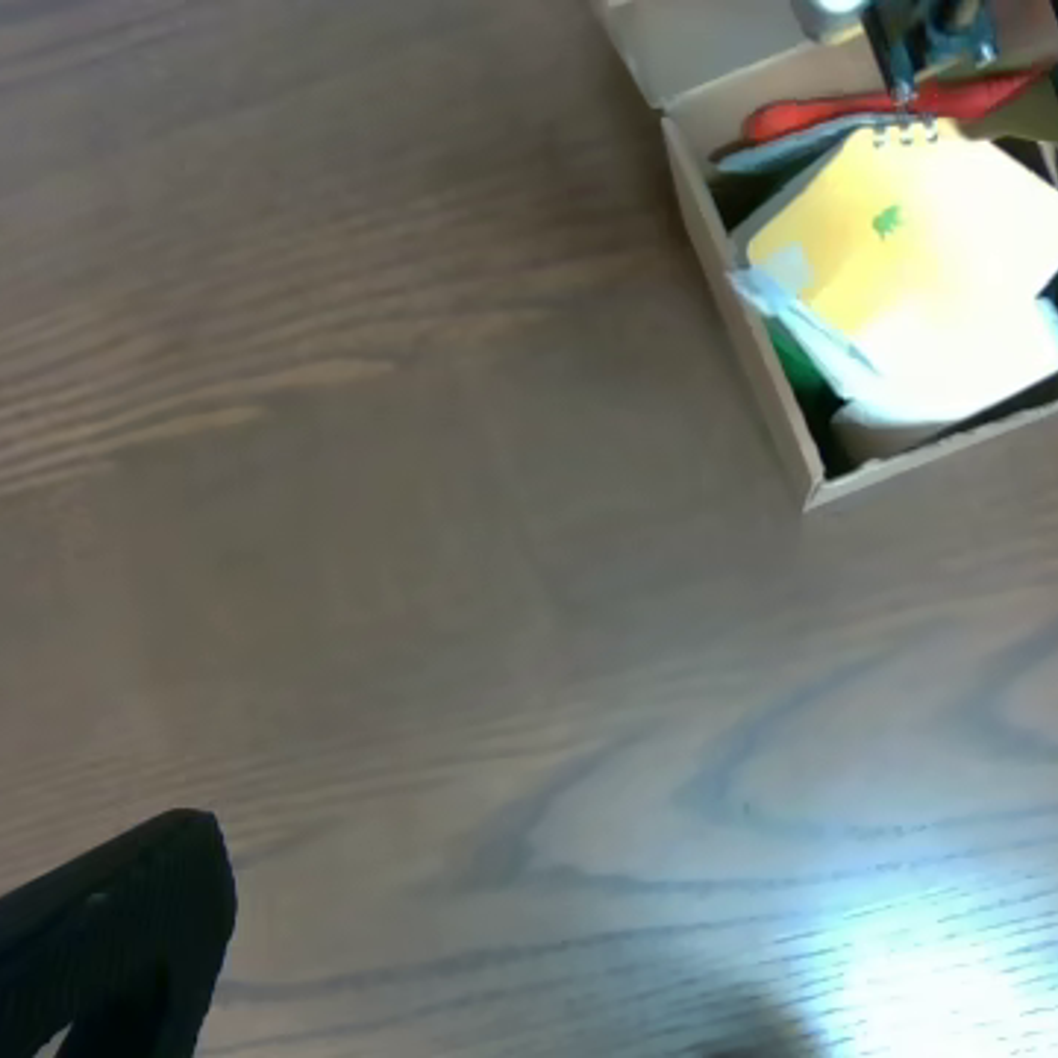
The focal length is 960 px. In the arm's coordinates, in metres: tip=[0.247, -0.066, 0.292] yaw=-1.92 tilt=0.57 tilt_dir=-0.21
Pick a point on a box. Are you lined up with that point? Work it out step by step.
Box: pixel (724, 57)
Where the gripper would land: (723, 690)
Offset right in the image ≈ 0.002 m
Offset up in the image ≈ 0.214 m
Image right, in the arm's axes = (cos(yaw), sin(yaw)) = (cos(-1.92), sin(-1.92)) = (-0.342, -0.940)
Image up, in the arm's axes = (-sin(yaw), cos(yaw)) = (0.940, -0.342)
Move = offset right × image right + offset up × image up = 0.002 × (-0.342, -0.940) + 0.214 × (0.940, -0.342) = (0.200, -0.075) m
Goal = tip + move = (0.247, -0.066) + (0.200, -0.075) = (0.447, -0.141) m
Length of the move = √(0.200² + (-0.075)²) = 0.214 m
Lined up (within 0.02 m)? 0.214 ≥ 0.02, so no
